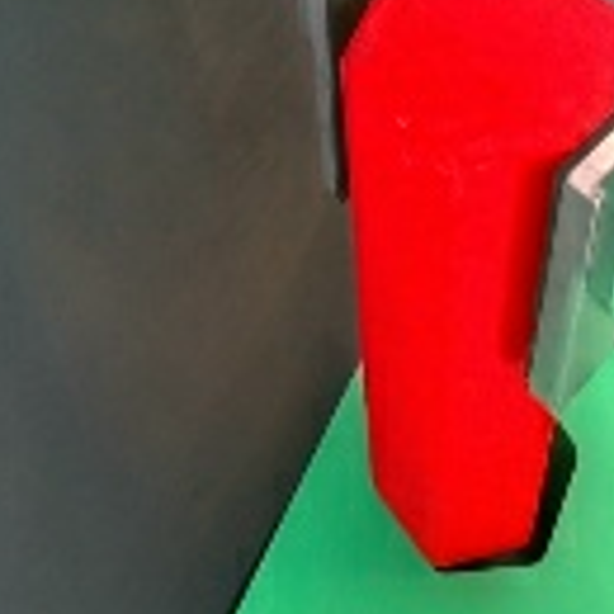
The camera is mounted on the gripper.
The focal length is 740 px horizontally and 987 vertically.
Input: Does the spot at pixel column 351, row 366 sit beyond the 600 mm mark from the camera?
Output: No.
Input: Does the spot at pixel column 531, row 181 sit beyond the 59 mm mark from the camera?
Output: Yes.
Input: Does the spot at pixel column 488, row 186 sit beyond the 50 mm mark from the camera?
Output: Yes.
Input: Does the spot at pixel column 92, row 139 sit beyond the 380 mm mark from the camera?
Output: No.
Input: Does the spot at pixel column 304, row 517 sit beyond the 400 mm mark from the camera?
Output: No.
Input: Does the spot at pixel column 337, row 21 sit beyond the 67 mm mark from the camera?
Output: Yes.
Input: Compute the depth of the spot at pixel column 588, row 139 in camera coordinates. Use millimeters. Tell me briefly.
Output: Maybe 114 mm.
